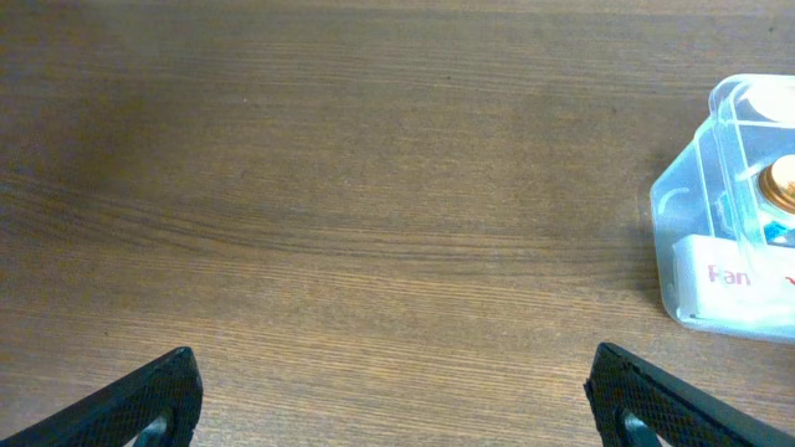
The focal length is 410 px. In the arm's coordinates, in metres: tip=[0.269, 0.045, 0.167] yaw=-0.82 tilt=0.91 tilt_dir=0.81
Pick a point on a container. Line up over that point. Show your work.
Container: pixel (752, 235)
Spot straight below the gripper: (416, 400)
Gap right in the picture ≈ 0.165 m
Gap up in the picture ≈ 0.069 m
Picture right, in the arm's axes = (cos(yaw), sin(yaw)) = (cos(-0.82), sin(-0.82)) = (0.682, -0.731)
Picture up, in the arm's axes = (-sin(yaw), cos(yaw)) = (0.731, 0.682)
Move = gap right × picture right + gap up × picture up = 0.165 × (0.682, -0.731) + 0.069 × (0.731, 0.682) = (0.163, -0.074) m
Goal = tip + move = (0.269, 0.045) + (0.163, -0.074) = (0.432, -0.029) m
Length of the move = √(0.163² + (-0.074)²) = 0.179 m
Lined up to begin with (within 0.02 m)? 0.179 ≥ 0.02, so no
